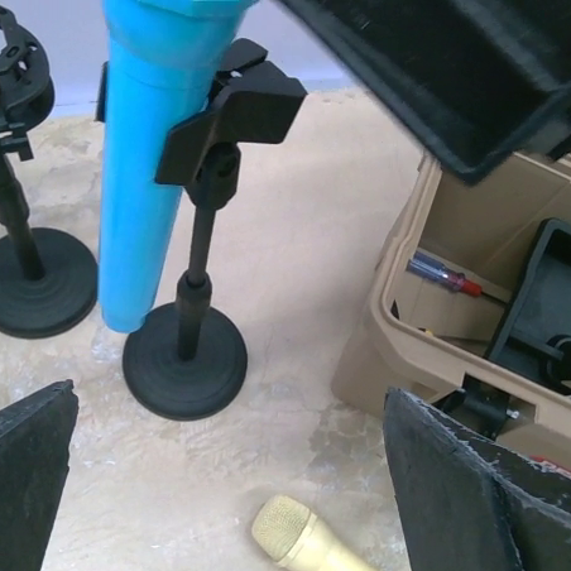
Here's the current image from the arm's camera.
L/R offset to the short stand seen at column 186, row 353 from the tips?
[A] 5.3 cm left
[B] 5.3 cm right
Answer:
[A] 5.3 cm left
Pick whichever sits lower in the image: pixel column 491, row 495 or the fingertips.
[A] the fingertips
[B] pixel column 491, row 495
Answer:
[B] pixel column 491, row 495
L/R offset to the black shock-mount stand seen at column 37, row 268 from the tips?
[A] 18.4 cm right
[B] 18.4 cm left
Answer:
[B] 18.4 cm left
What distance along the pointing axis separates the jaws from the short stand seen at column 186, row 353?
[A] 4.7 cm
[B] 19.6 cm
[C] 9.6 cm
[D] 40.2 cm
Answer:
[B] 19.6 cm
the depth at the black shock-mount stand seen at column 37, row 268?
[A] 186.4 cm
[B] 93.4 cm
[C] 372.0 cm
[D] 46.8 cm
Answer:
[D] 46.8 cm
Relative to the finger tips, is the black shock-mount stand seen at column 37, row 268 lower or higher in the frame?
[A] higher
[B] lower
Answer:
[A] higher
